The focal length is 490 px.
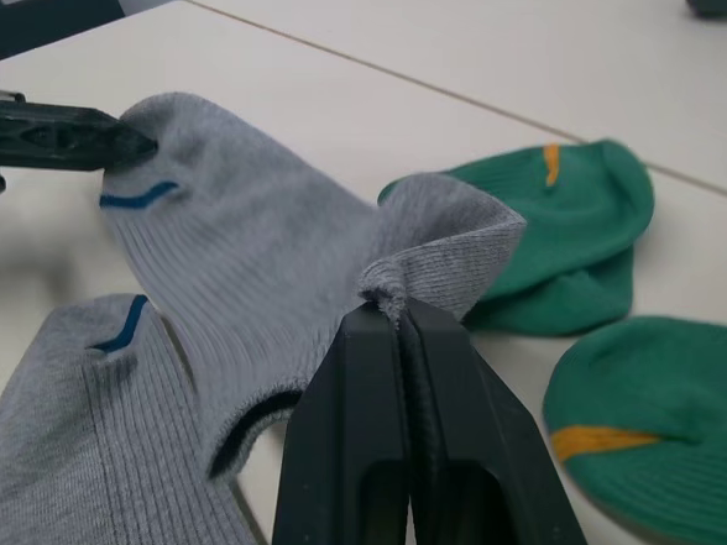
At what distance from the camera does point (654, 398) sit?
146 mm

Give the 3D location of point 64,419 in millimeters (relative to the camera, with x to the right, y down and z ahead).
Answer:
(-105, 51, 166)

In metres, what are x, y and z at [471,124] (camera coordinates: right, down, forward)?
(0.062, -0.086, 0.280)

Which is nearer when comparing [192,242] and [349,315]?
[349,315]

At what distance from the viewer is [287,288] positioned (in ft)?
0.597

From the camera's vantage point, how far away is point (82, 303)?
0.685 feet

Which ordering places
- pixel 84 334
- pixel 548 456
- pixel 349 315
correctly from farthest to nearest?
pixel 84 334 > pixel 349 315 > pixel 548 456

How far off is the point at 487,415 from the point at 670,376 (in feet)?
0.384

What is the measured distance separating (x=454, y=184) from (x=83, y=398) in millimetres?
148

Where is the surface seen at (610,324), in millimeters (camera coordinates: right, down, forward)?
(84, 18, 168)

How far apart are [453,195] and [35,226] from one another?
0.253m

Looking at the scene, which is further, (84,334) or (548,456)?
(84,334)

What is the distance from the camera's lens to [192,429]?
0.158 meters

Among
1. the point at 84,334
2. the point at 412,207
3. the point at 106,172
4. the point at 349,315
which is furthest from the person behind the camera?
the point at 106,172

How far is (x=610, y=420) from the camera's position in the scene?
141 millimetres

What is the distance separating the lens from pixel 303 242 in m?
0.195

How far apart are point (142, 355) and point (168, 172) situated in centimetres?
10.1

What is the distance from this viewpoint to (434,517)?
63 mm

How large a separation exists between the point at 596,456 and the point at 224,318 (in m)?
0.130

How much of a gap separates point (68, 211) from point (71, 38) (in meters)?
0.386

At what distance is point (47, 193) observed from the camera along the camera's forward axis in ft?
0.966

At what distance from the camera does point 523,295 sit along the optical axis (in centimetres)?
17.8

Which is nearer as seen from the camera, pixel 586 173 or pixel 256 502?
pixel 256 502
